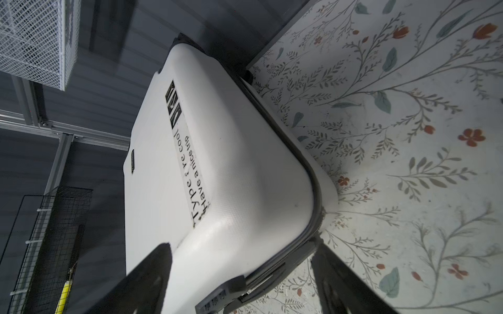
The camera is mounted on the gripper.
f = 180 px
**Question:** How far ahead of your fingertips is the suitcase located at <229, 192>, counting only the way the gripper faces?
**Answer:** That'd be 1.9 inches.

